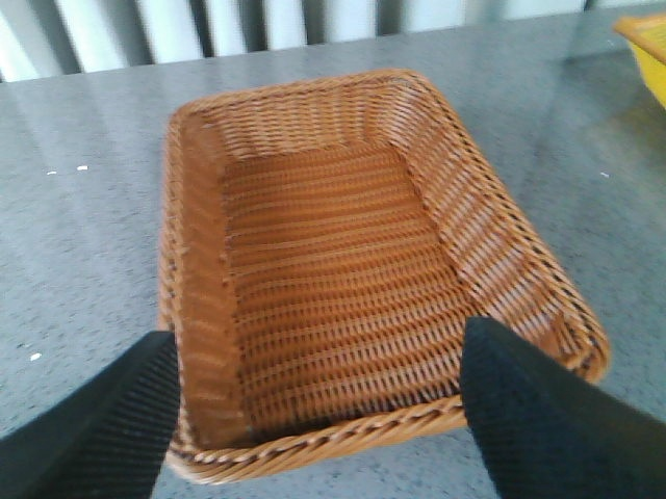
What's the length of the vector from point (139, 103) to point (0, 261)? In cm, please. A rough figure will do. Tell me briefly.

The direct distance between point (139, 103) and point (0, 261) works out to 24 cm.

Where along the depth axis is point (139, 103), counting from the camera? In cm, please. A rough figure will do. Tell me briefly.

From where the picture was taken, point (139, 103) is about 58 cm away.

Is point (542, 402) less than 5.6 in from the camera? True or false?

True.

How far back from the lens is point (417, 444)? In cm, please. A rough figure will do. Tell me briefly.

Point (417, 444) is at a depth of 31 cm.

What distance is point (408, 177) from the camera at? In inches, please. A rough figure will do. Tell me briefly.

The camera is separated from point (408, 177) by 18 in.

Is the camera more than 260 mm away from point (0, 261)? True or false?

True.

